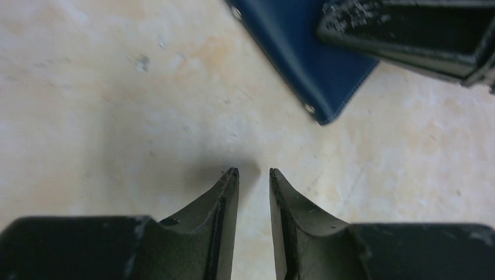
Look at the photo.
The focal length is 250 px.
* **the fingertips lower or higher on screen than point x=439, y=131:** lower
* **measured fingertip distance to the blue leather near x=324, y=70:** 3.2 in
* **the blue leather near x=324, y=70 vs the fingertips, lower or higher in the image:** higher
